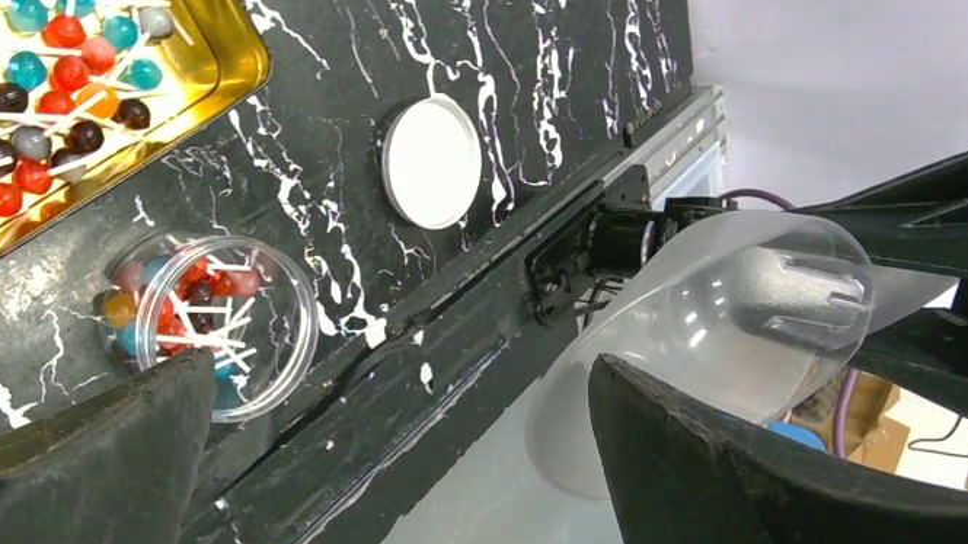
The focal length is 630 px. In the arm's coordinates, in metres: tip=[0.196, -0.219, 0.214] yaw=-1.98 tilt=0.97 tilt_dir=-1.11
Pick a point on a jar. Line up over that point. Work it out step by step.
Jar: pixel (207, 293)
Going straight down, the gripper lands at: (151, 278)
Error right in the image ≈ 0.041 m
Error up in the image ≈ -0.017 m
Image right, in the arm's axes = (cos(yaw), sin(yaw)) = (cos(-1.98), sin(-1.98)) = (-0.398, -0.917)
Image up, in the arm's axes = (-sin(yaw), cos(yaw)) = (0.917, -0.398)
Move = error right × image right + error up × image up = 0.041 × (-0.398, -0.917) + (-0.017) × (0.917, -0.398) = (-0.032, -0.031) m
Target = tip + move = (0.196, -0.219) + (-0.032, -0.031) = (0.164, -0.250) m
Distance to move = √((-0.032)² + (-0.031)²) = 0.045 m
Lined up before the move (within 0.02 m)? 0.045 ≥ 0.02, so no
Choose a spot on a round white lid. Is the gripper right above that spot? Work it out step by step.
Round white lid: pixel (430, 159)
Going straight down, the gripper lands at: (151, 278)
Error right in the image ≈ 0.209 m
Error up in the image ≈ 0.049 m
Image right, in the arm's axes = (cos(yaw), sin(yaw)) = (cos(-1.98), sin(-1.98)) = (-0.398, -0.917)
Image up, in the arm's axes = (-sin(yaw), cos(yaw)) = (0.917, -0.398)
Move = error right × image right + error up × image up = 0.209 × (-0.398, -0.917) + 0.049 × (0.917, -0.398) = (-0.038, -0.211) m
Target = tip + move = (0.196, -0.219) + (-0.038, -0.211) = (0.158, -0.430) m
Distance to move = √((-0.038)² + (-0.211)²) = 0.214 m
Lined up (within 0.02 m)? 0.214 ≥ 0.02, so no
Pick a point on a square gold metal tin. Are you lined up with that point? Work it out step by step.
Square gold metal tin: pixel (216, 69)
Going straight down, the gripper lands at: (151, 278)
Error right in the image ≈ 0.052 m
Error up in the image ≈ 0.090 m
Image right, in the arm's axes = (cos(yaw), sin(yaw)) = (cos(-1.98), sin(-1.98)) = (-0.398, -0.917)
Image up, in the arm's axes = (-sin(yaw), cos(yaw)) = (0.917, -0.398)
Move = error right × image right + error up × image up = 0.052 × (-0.398, -0.917) + 0.090 × (0.917, -0.398) = (0.062, -0.084) m
Target = tip + move = (0.196, -0.219) + (0.062, -0.084) = (0.258, -0.303) m
Distance to move = √(0.062² + (-0.084)²) = 0.104 m
Lined up (within 0.02 m)? 0.104 ≥ 0.02, so no
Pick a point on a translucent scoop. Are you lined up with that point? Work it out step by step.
Translucent scoop: pixel (738, 316)
Going straight down, the gripper lands at: (151, 278)
Error right in the image ≈ 0.090 m
Error up in the image ≈ 0.004 m
Image right, in the arm's axes = (cos(yaw), sin(yaw)) = (cos(-1.98), sin(-1.98)) = (-0.398, -0.917)
Image up, in the arm's axes = (-sin(yaw), cos(yaw)) = (0.917, -0.398)
Move = error right × image right + error up × image up = 0.090 × (-0.398, -0.917) + 0.004 × (0.917, -0.398) = (-0.032, -0.084) m
Target = tip + move = (0.196, -0.219) + (-0.032, -0.084) = (0.164, -0.303) m
Distance to move = √((-0.032)² + (-0.084)²) = 0.090 m
Lined up (within 0.02 m)? 0.090 ≥ 0.02, so no
